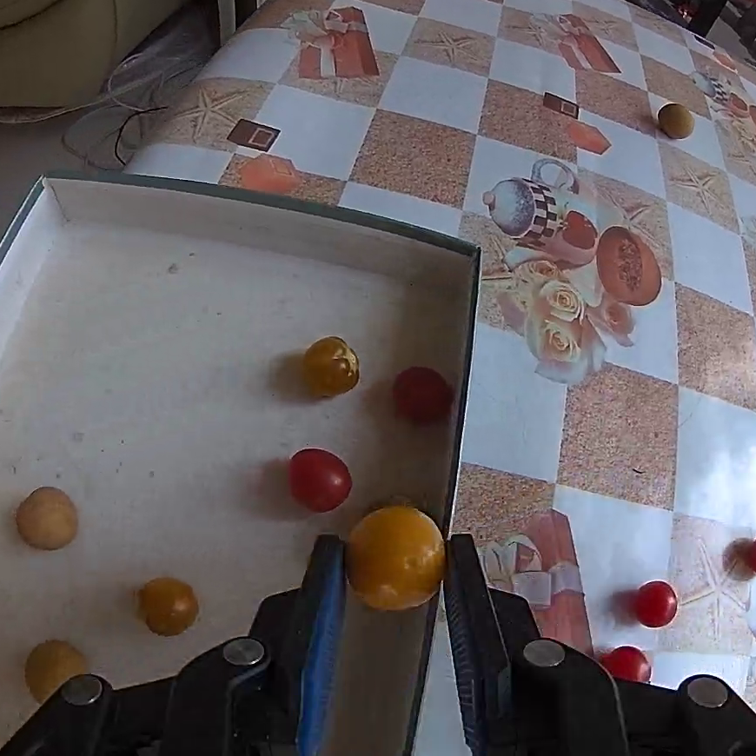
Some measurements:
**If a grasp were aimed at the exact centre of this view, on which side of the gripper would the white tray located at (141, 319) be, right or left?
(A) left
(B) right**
A

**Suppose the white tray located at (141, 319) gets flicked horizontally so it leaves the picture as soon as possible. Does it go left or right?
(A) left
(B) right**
A

